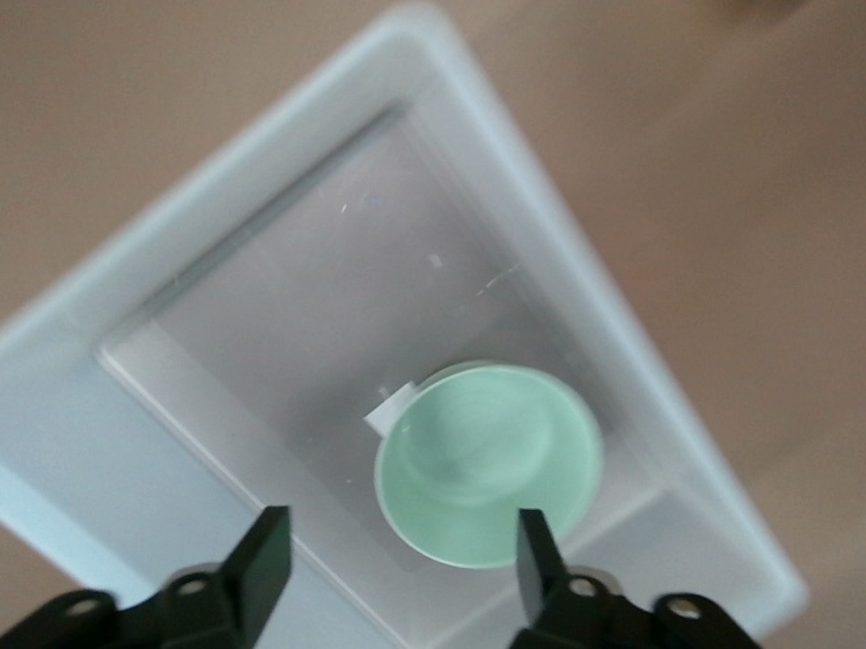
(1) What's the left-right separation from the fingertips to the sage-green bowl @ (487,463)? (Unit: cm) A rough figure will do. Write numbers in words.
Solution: four centimetres right
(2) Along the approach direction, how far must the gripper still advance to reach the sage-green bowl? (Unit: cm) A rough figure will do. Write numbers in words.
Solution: sixteen centimetres
